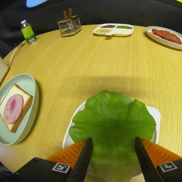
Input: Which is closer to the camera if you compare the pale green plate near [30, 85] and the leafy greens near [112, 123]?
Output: leafy greens
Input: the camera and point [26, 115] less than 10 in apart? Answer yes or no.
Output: yes
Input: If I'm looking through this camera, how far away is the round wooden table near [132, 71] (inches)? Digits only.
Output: 8.8
